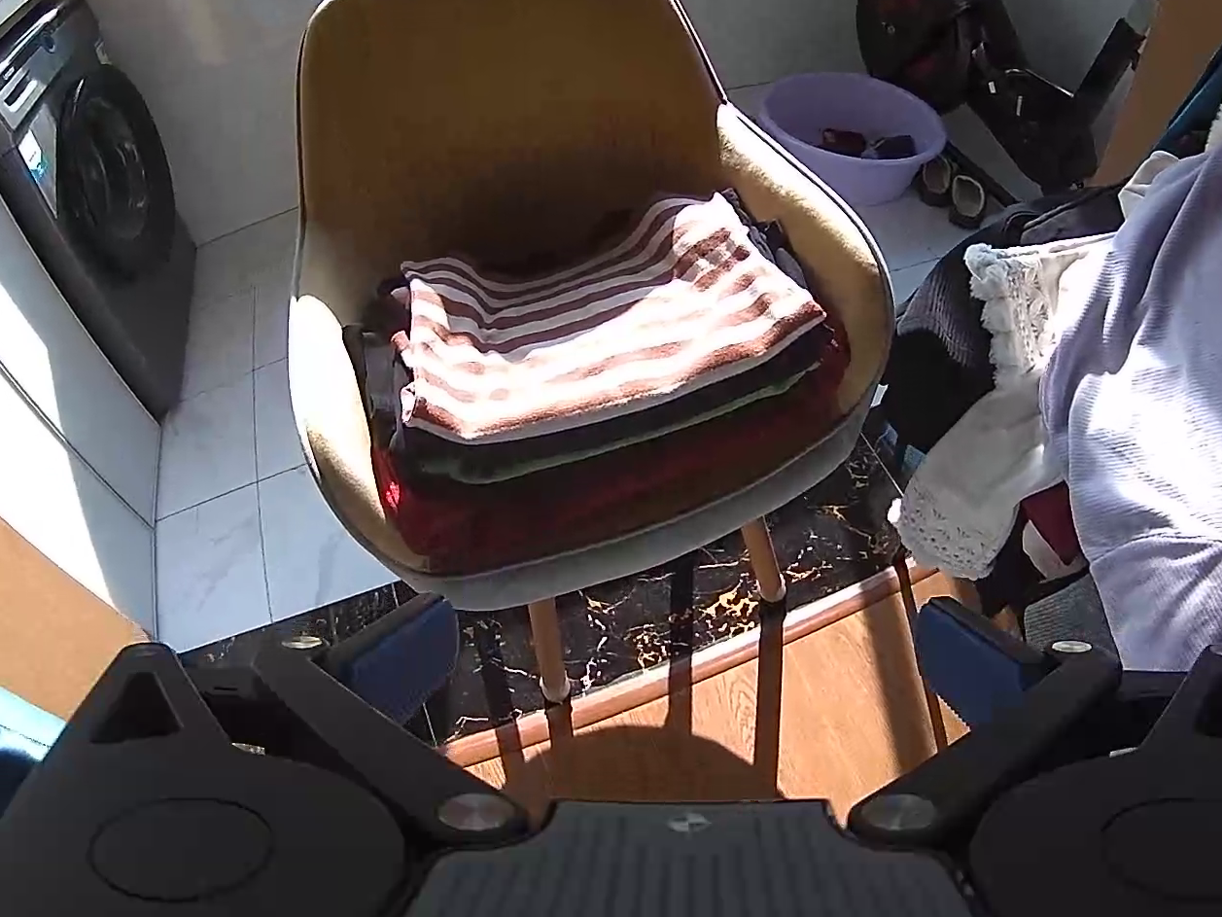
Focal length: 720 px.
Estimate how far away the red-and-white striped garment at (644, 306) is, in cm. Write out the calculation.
Real size ~ 34.4 cm
Endpoints: (408, 366), (781, 272)
Size in pixels = sqrt((781 - 408)**2 + (366 - 272)**2) = 385 px
Distance = focal length * real size / size in pixels = 720 * 34.4 / 385 = 64.3 cm
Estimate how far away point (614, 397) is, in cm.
61.5
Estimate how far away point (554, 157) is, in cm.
76.8
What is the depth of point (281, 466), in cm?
120.8
